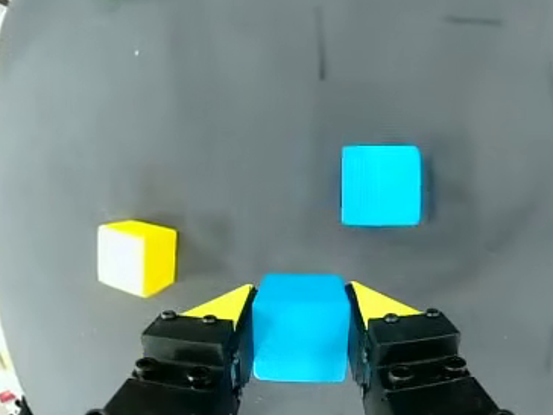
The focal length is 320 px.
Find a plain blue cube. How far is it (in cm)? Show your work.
Position in the image: (382, 174)
Edges: (381, 145), (381, 225)
Size in the image = 225 - 145 = 80 px
Physical size ≈ 3.0 cm
Depth = focal length × physical size / size in the image = 320 × 3.0 / 80 = 12.0 cm
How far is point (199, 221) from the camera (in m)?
0.154
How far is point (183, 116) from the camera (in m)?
0.157
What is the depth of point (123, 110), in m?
0.163
